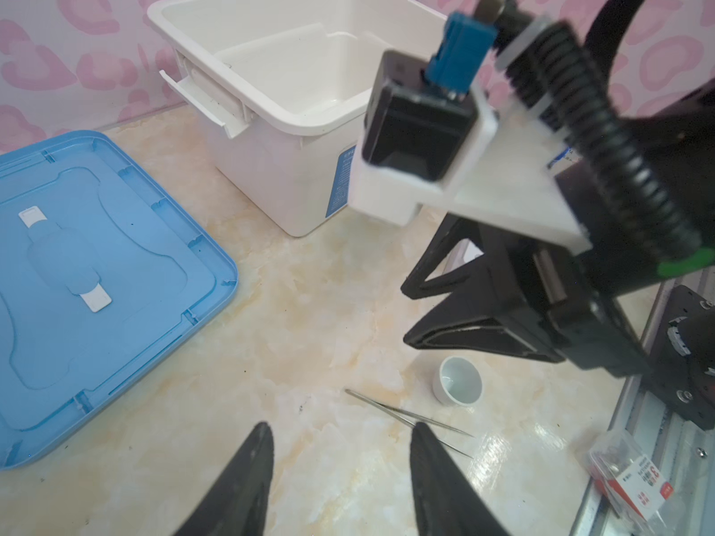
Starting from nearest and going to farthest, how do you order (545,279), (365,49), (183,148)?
(545,279) → (183,148) → (365,49)

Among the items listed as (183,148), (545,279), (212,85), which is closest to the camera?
(545,279)

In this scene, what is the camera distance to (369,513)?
10.06 inches

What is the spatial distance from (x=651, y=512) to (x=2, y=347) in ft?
1.948

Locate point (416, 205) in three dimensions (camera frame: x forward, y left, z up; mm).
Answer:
(113, -21, 22)

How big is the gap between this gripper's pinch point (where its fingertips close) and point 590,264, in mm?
115

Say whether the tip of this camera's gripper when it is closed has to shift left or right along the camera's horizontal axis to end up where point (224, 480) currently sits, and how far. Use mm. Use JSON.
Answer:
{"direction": "left", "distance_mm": 24}

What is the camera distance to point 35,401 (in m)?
0.237

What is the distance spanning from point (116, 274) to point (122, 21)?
340 millimetres

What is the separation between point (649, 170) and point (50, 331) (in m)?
0.417

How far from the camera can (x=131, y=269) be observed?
1.029 feet

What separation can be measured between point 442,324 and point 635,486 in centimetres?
28.7

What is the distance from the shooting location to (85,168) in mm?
369

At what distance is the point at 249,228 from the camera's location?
1.245 ft

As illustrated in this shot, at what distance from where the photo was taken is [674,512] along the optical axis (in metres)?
0.286

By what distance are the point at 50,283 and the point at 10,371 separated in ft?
0.277

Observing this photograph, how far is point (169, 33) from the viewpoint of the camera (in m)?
0.260

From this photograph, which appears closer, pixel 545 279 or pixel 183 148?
pixel 545 279

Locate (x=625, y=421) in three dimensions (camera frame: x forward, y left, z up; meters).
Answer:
(0.347, -0.291, -0.157)

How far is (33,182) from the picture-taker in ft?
1.126

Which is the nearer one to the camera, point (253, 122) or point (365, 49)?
point (253, 122)

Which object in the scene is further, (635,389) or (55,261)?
(635,389)

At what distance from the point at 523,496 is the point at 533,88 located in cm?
33.2

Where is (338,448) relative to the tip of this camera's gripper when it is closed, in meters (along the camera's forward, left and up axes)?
(0.181, 0.012, -0.104)

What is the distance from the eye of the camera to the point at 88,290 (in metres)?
0.293

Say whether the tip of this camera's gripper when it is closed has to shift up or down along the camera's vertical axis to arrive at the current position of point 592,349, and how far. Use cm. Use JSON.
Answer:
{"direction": "up", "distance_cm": 2.2}

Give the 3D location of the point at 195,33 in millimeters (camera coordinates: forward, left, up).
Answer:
(323, 182, 245)
